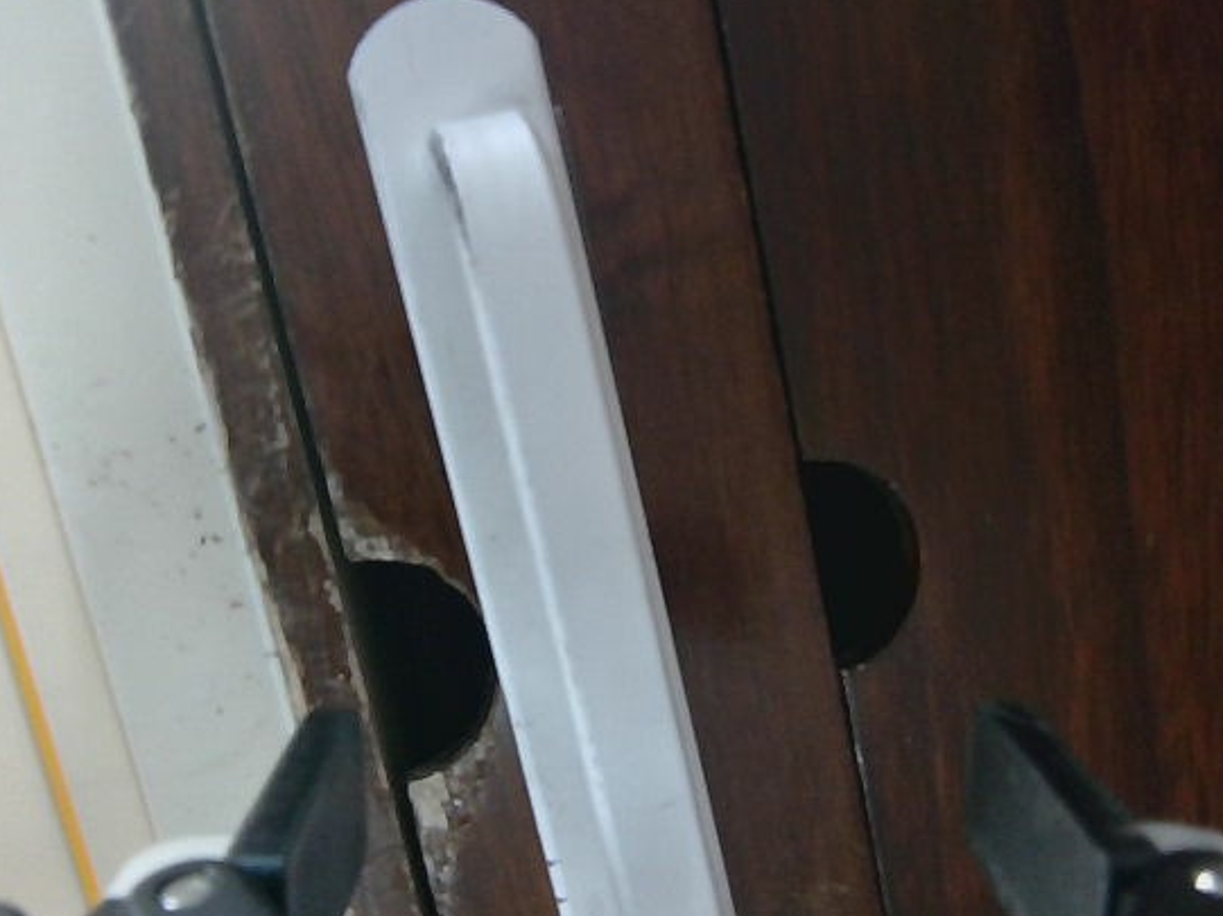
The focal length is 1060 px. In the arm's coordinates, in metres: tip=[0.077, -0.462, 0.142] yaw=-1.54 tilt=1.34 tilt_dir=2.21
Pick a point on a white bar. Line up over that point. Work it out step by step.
White bar: at (448, 87)
Going straight down, the gripper lands at: (669, 710)
Error right in the image ~ -0.075 m
Error up in the image ~ 0.066 m
Image right, in the arm's axes = (cos(yaw), sin(yaw)) = (cos(-1.54), sin(-1.54)) = (0.031, -1.000)
Image up, in the arm's axes = (-sin(yaw), cos(yaw)) = (1.000, 0.031)
Move = error right * image right + error up * image up = -0.075 * (0.031, -1.000) + 0.066 * (1.000, 0.031) = (0.064, 0.077) m
Target = tip + move = (0.077, -0.462) + (0.064, 0.077) = (0.141, -0.385) m
Length of the move = sqrt(0.064**2 + 0.077**2) = 0.100 m
Lined up before the move (within 0.02 m)? 0.100 >= 0.02, so no
